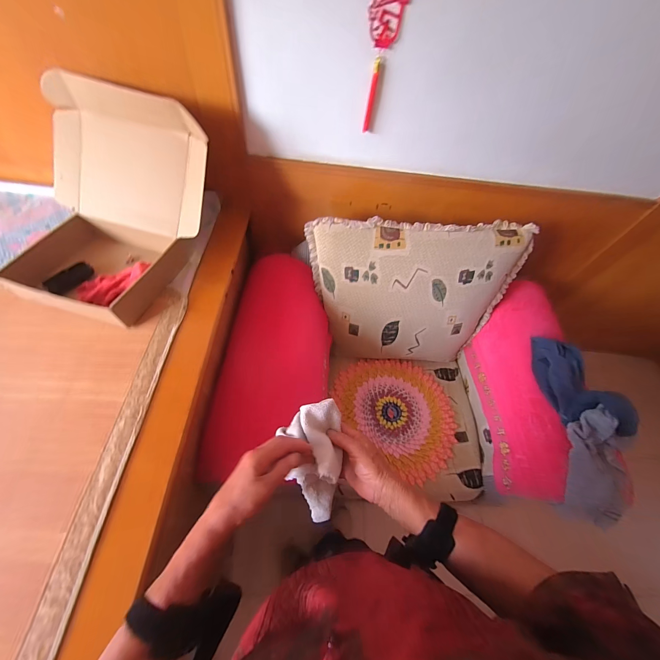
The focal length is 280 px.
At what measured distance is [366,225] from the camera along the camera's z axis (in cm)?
82.4

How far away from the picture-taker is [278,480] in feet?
1.120

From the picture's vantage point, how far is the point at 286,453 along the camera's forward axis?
1.192 ft

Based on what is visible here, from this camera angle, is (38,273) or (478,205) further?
(478,205)

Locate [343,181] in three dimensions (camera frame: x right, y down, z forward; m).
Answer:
(0.040, -0.448, 0.857)

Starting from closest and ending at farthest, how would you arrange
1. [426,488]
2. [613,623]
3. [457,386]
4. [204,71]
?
[613,623] < [204,71] < [426,488] < [457,386]

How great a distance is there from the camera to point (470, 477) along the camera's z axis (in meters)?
0.870

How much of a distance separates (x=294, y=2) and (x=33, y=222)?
915mm

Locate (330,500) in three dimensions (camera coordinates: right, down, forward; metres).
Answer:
(0.000, 0.253, 0.421)

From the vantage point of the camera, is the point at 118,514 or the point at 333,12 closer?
the point at 118,514

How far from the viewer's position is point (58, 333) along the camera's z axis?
66.4 centimetres

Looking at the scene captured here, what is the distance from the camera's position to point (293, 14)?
577 mm

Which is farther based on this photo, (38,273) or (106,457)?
(38,273)

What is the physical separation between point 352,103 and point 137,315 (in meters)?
0.728

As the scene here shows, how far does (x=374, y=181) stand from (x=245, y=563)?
4.237ft

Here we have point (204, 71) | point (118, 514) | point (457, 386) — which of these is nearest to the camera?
point (118, 514)

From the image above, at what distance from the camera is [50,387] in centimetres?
59.5

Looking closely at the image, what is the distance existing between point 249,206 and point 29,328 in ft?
2.131

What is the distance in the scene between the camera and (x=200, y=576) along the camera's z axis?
28.9 centimetres

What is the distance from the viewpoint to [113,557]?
0.452 m

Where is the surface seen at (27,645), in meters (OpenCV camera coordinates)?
(-0.424, 0.442, 0.397)

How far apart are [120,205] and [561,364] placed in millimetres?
1325

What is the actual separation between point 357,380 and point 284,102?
839 millimetres
